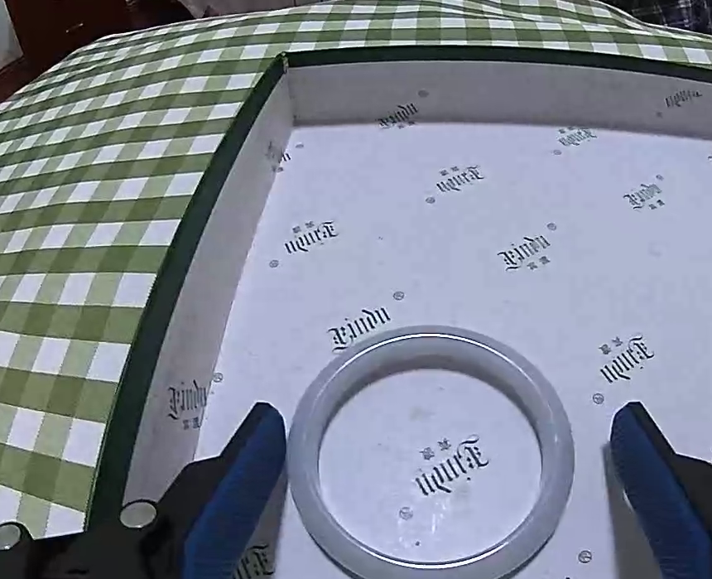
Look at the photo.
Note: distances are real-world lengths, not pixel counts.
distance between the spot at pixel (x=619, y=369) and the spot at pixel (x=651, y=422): 0.036 meters
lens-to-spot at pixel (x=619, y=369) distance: 0.127 meters
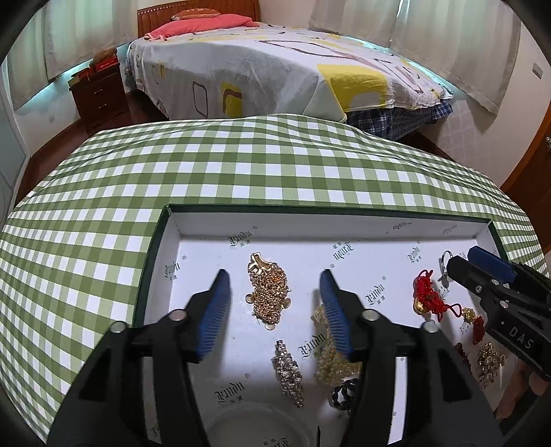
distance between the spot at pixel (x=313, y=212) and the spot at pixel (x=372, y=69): 0.414 meters
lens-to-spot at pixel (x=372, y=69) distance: 0.328 meters
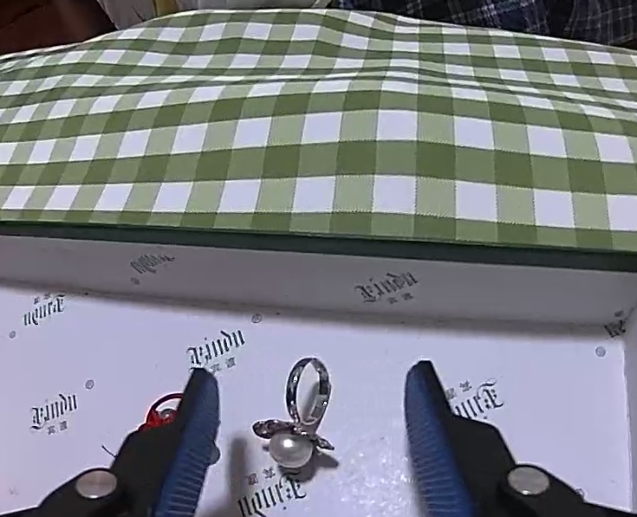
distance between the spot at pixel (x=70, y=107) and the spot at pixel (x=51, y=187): 0.052 meters
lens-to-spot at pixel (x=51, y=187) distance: 0.220 meters
